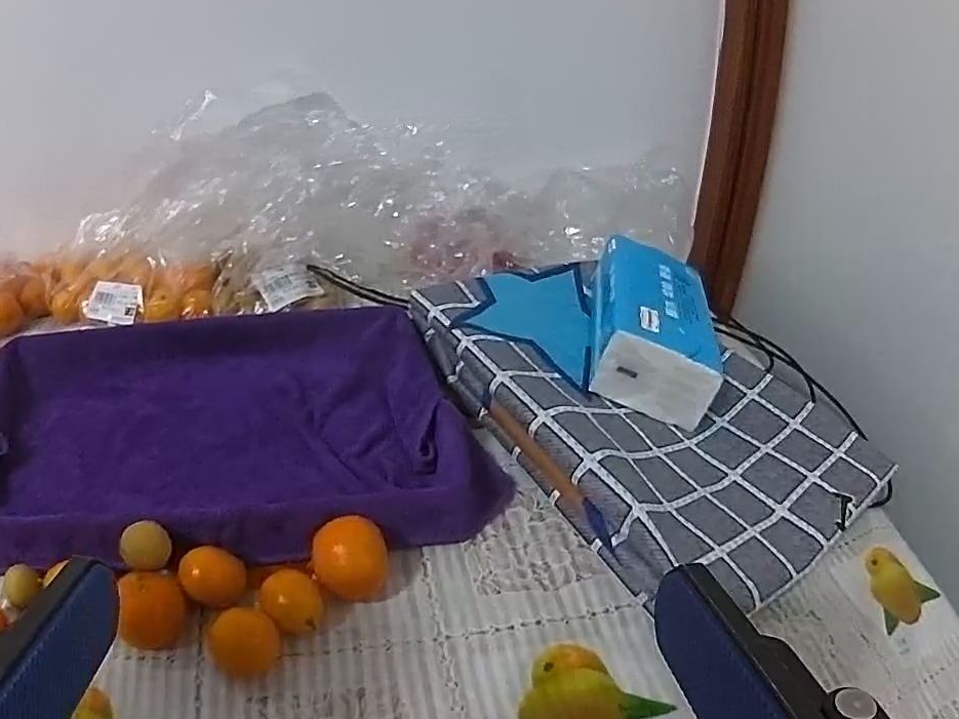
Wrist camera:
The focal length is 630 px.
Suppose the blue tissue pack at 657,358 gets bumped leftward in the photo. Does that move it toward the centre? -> yes
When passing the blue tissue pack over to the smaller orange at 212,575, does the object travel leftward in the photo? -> yes
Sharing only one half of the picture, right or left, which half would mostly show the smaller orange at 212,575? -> left
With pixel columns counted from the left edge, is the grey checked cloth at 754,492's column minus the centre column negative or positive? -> positive
